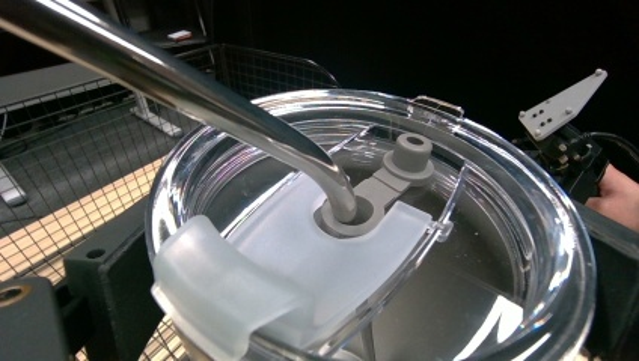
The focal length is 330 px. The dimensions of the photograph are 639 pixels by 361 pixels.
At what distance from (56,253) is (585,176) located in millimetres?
572

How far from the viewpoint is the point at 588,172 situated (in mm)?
333

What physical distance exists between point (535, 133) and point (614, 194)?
12.8cm

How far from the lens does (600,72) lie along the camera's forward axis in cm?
32.2

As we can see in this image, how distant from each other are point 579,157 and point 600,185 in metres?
0.068

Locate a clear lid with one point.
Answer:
[392, 226]

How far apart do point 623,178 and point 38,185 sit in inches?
80.43

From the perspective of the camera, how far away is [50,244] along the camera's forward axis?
36.7cm

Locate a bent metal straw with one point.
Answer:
[187, 83]

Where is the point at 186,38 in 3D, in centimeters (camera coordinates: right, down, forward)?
(-90.4, -96.6, 220.1)

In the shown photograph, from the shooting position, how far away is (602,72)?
0.322 metres

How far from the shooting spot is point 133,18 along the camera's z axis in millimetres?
2231

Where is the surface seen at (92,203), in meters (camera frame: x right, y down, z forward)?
(-0.292, 0.030, 0.418)

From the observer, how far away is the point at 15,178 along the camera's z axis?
1.554 metres

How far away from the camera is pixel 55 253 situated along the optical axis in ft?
1.181

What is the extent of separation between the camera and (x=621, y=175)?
36.7cm
